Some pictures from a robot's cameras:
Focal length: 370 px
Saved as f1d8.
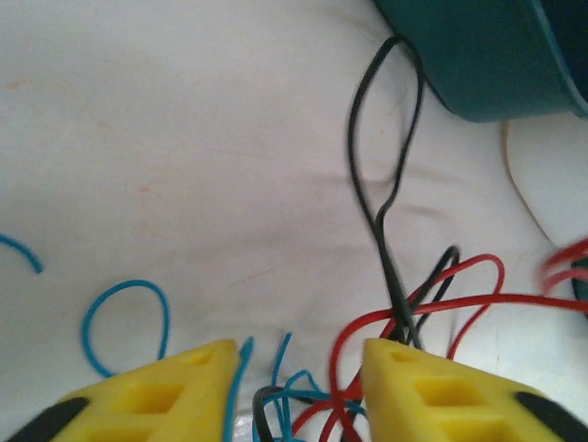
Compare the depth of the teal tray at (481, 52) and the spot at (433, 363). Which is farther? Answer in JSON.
{"answer": "teal tray at (481, 52)"}
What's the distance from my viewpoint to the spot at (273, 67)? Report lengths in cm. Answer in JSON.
{"answer_cm": 14.4}
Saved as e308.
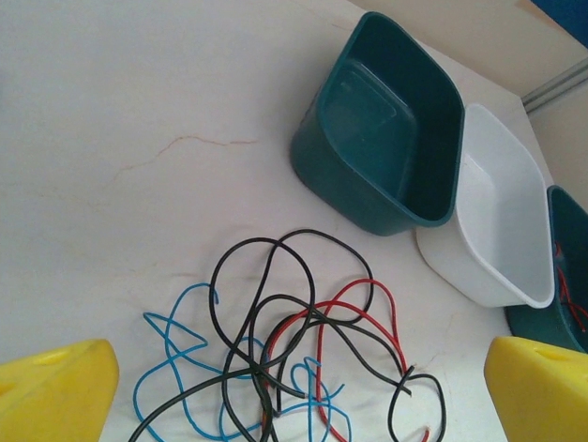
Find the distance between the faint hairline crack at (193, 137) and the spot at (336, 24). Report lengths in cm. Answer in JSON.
{"answer_cm": 29.1}
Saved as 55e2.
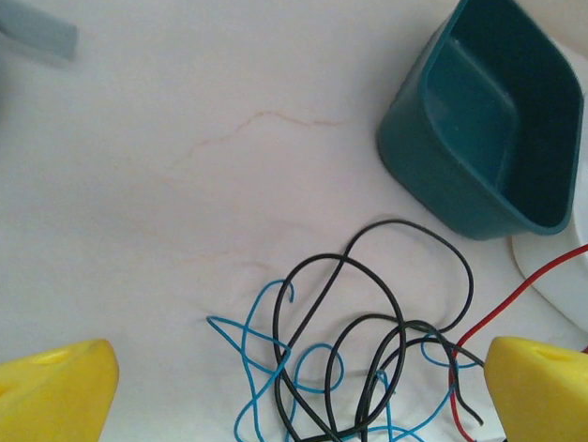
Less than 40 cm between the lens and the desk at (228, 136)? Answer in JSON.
{"answer": true}
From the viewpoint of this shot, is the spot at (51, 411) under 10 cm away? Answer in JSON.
{"answer": true}
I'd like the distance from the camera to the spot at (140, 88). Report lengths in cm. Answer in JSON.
{"answer_cm": 22.4}
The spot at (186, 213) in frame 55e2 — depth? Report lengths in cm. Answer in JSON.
{"answer_cm": 21.4}
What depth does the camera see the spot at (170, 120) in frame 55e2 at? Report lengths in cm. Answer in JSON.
{"answer_cm": 22.7}
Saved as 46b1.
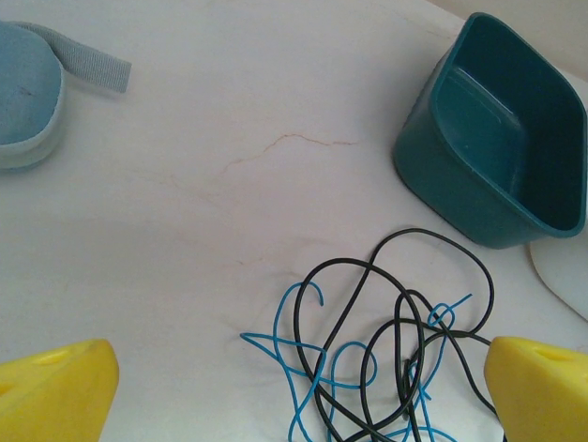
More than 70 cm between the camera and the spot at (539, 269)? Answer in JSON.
{"answer": false}
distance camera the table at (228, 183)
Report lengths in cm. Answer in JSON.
{"answer_cm": 24.7}
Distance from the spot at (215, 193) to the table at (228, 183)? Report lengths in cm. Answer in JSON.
{"answer_cm": 1.3}
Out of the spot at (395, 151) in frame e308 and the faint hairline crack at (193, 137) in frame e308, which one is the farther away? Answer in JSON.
{"answer": "spot at (395, 151) in frame e308"}
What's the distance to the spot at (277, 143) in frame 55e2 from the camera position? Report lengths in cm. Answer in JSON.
{"answer_cm": 25.8}
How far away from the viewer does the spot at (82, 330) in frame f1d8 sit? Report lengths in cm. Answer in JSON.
{"answer_cm": 10.5}
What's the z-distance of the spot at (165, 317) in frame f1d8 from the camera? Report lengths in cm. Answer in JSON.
{"answer_cm": 11.9}
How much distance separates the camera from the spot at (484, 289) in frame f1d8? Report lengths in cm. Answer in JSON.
{"answer_cm": 23.8}
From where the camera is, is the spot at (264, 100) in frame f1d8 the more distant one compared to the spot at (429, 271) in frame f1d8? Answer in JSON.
{"answer": false}
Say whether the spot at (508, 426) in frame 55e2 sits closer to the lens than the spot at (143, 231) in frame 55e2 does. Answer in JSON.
{"answer": true}
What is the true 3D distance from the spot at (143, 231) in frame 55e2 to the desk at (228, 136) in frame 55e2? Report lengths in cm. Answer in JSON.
{"answer_cm": 8.4}
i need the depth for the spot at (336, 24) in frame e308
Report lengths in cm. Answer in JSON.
{"answer_cm": 47.3}
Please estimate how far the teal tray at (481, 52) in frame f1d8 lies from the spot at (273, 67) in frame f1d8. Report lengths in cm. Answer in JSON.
{"answer_cm": 9.4}
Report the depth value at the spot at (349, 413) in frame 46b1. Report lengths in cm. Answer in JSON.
{"answer_cm": 20.1}
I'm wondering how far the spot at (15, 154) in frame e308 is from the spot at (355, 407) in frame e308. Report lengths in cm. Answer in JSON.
{"answer_cm": 29.2}
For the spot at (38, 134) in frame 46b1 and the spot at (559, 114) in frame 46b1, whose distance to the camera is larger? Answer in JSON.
{"answer": "spot at (559, 114) in frame 46b1"}
